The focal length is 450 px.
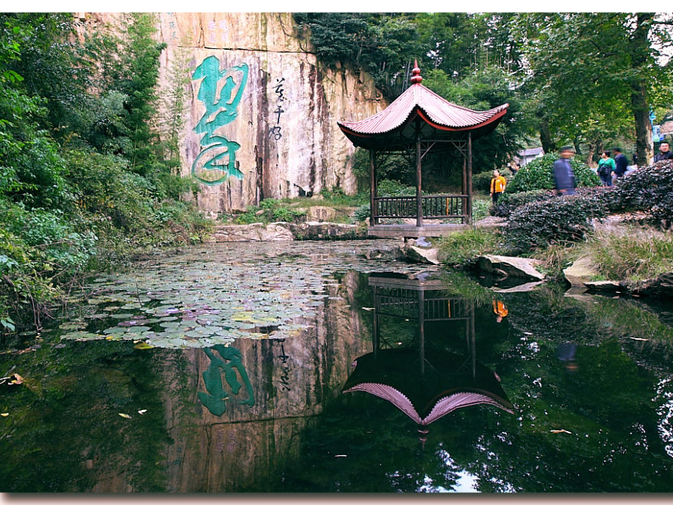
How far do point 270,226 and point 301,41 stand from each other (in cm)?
717

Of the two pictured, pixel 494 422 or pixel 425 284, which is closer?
pixel 494 422

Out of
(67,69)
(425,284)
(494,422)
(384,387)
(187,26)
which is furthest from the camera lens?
(187,26)

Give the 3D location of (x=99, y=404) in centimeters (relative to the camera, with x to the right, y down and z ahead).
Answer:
(-112, 72, 213)

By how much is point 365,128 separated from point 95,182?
491 cm

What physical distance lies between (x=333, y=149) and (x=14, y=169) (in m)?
13.4

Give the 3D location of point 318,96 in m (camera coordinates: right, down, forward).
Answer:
(-0.64, -5.67, 16.26)

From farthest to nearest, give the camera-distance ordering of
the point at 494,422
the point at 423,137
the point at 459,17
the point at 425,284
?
the point at 459,17 → the point at 423,137 → the point at 425,284 → the point at 494,422

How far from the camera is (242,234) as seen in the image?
1326 centimetres

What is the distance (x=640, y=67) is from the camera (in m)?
8.79

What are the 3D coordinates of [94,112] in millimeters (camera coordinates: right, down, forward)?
(-5105, -2965, 9506)

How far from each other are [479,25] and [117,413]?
63.3ft

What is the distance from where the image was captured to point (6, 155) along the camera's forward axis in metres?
4.05

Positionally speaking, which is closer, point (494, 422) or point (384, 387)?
point (494, 422)

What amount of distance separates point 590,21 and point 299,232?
29.0ft

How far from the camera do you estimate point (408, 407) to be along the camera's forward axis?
202cm

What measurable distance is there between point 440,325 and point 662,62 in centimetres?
866

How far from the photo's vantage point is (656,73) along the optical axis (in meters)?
8.62

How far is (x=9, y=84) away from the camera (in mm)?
4526

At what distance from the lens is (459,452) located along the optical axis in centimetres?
163

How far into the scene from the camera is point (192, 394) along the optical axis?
222cm

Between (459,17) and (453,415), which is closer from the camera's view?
(453,415)

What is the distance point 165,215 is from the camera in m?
10.1
